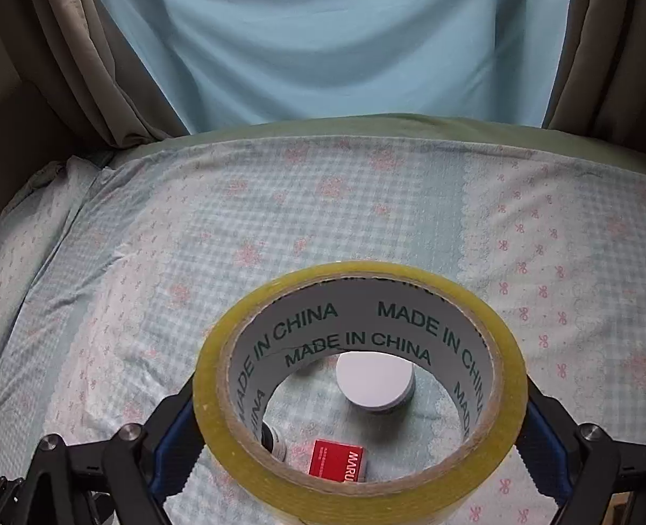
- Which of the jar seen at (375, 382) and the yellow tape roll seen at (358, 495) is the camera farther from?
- The jar, I'd say.
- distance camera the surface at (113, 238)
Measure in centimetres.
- Depth: 59.4 cm.
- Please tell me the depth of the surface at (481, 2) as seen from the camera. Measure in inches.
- Maybe 18.8 in.
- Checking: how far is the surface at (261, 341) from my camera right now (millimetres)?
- The depth is 110 mm.
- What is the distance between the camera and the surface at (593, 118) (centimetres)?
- Maybe 43.5 cm.
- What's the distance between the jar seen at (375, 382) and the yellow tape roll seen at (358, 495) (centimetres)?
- It comes to 21.9 cm.
